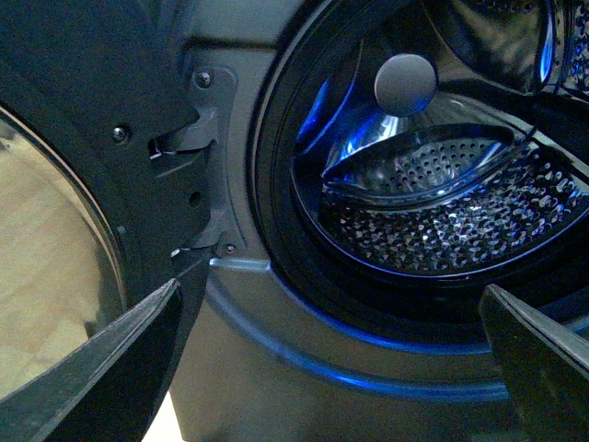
Which is further off, the open door @ 84,138 or the point at 231,249?
Answer: the point at 231,249
Which one is less deep in the scene, the point at 307,334 or the point at 163,238?
Answer: That's the point at 163,238.
I want to know how far the point at 41,256 is from the camera. Answer in centimetres.
Answer: I'd say 19.1 cm.
Tell me if the point at 486,200 is beyond 30 cm from the camera. Answer yes or no.
Answer: yes
